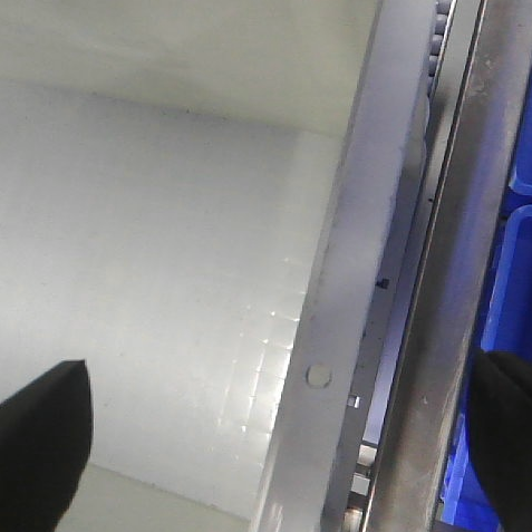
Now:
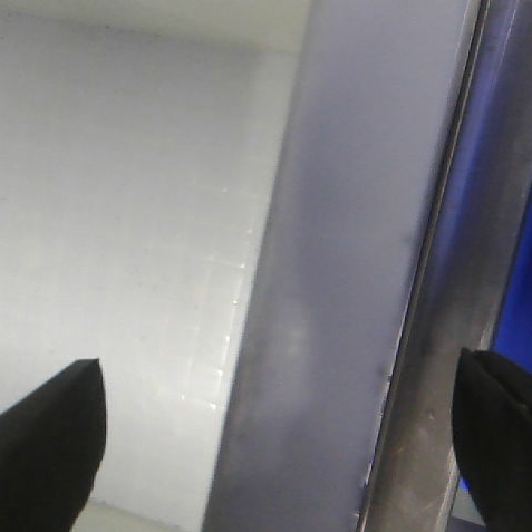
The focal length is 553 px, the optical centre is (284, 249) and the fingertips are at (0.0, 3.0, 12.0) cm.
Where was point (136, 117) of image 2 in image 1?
[206, 179]
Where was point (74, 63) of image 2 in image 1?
[160, 137]
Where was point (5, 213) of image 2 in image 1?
[95, 248]
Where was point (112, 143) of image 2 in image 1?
[185, 198]
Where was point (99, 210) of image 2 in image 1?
[170, 248]
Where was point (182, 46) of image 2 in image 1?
[243, 127]
